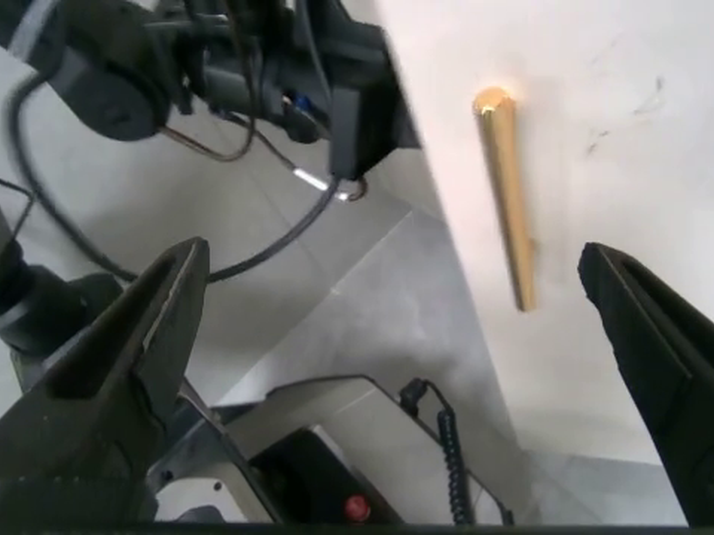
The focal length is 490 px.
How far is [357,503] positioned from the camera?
578 mm

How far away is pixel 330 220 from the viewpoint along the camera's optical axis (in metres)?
0.964

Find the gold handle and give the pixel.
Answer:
[506, 193]

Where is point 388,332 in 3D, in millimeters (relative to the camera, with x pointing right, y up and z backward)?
(62, -124, -939)

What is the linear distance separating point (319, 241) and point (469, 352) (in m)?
0.358

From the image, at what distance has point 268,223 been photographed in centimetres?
87.1

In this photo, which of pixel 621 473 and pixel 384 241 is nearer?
pixel 621 473

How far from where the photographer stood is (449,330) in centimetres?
89.0

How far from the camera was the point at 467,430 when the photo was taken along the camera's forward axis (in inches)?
31.23

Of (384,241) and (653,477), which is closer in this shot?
(653,477)

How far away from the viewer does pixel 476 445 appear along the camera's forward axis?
2.534 ft

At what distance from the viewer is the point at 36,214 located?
629 millimetres

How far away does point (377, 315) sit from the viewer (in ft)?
3.171

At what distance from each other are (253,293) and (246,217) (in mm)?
166

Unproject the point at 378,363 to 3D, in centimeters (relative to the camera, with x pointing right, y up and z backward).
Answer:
(4.1, -17.9, -91.3)

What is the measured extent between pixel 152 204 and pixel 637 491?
2.606 ft

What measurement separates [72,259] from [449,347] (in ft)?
2.021
